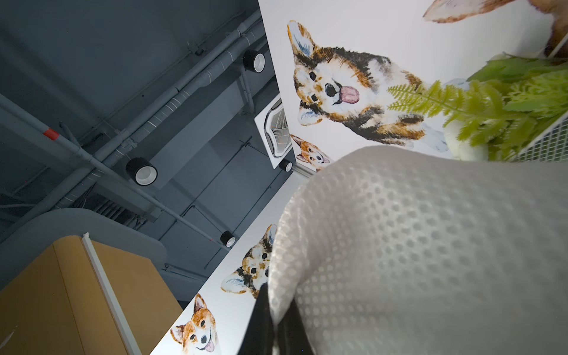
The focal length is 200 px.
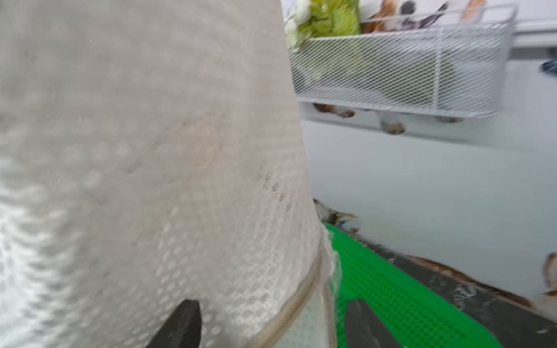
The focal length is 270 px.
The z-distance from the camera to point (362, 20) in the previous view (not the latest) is 35 cm.
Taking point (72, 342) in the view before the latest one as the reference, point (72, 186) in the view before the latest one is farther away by 45 cm.
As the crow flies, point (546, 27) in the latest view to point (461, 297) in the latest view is 43 cm.
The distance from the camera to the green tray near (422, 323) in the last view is 42 cm.
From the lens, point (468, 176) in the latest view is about 51 cm away.
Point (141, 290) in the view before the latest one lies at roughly 144 cm from the camera.
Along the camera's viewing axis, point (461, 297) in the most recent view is 53 cm out.
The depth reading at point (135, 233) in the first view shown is 172 cm.
